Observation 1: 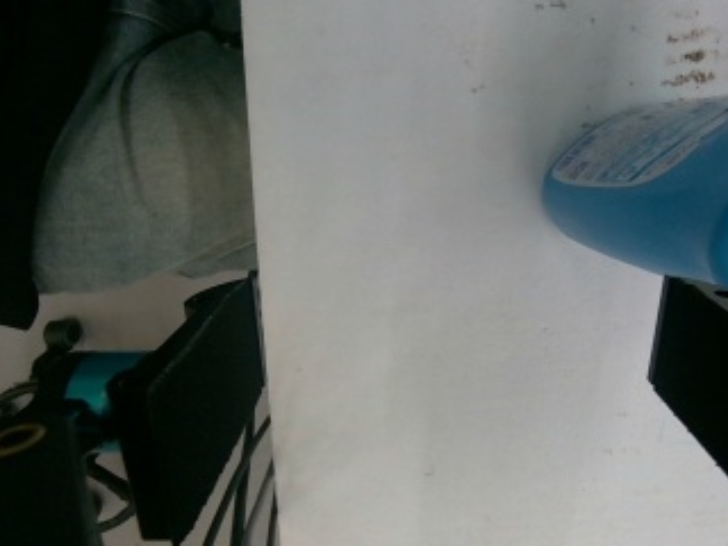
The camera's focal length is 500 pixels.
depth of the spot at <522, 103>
26.2 cm.

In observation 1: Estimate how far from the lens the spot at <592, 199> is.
20.2 cm.

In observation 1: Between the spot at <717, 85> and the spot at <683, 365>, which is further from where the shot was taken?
The spot at <717, 85>.

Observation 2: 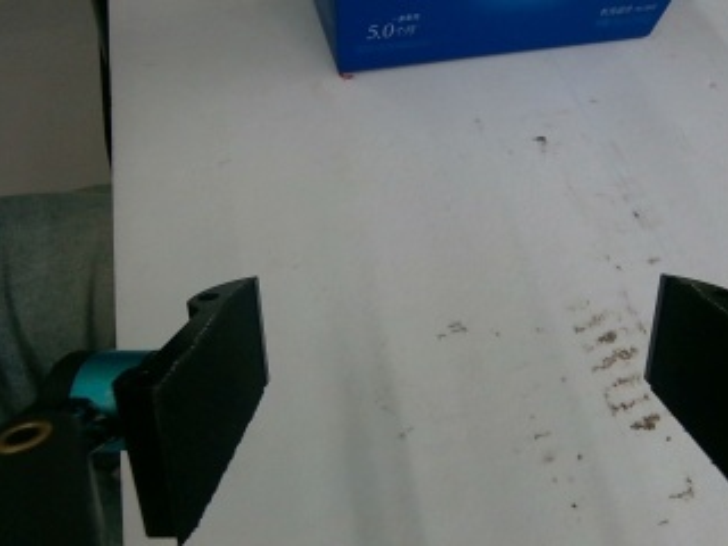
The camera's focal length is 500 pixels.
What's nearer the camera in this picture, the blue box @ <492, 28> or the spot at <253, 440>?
The spot at <253, 440>.

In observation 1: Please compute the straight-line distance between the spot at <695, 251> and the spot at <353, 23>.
20.0 cm.

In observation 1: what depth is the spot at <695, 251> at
13.7 cm.

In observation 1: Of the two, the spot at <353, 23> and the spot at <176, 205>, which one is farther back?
The spot at <176, 205>.

